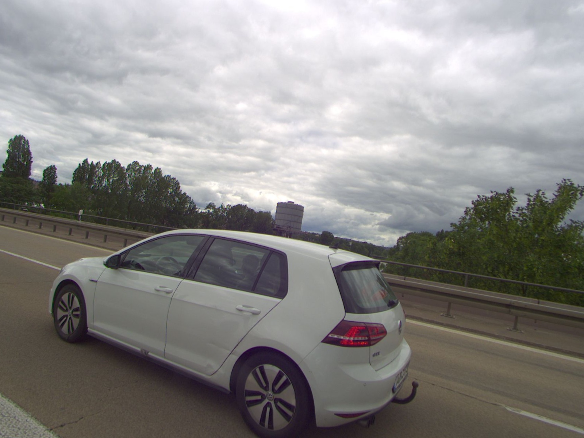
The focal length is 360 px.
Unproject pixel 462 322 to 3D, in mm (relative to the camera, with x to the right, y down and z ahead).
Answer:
(3776, 2218, 8168)

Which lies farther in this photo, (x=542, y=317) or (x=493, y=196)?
(x=493, y=196)

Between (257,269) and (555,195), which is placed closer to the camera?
(257,269)

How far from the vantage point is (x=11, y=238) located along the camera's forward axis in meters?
12.7

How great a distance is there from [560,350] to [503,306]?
1.24 m

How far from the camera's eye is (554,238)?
993 centimetres

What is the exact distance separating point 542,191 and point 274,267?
35.5 ft

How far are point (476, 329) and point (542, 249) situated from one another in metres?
4.07

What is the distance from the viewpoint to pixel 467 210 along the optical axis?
60.3 ft

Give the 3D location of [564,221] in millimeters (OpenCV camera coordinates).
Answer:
(6881, 78, 9531)

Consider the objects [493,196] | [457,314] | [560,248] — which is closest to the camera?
[457,314]

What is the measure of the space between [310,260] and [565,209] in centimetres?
913

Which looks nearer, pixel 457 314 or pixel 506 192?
pixel 457 314

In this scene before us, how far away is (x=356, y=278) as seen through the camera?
2.54 m

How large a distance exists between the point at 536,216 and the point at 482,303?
3.48 m

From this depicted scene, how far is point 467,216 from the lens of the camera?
18.4 meters

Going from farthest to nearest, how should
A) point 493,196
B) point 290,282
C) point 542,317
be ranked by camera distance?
point 493,196 > point 542,317 > point 290,282

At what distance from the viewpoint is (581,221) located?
1057cm

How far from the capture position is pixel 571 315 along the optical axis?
290 inches

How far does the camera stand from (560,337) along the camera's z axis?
7.96 m

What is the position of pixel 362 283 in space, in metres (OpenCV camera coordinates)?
(0.50, 0.44, 2.55)

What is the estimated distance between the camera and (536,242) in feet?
33.4

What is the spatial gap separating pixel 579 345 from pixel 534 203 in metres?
5.25
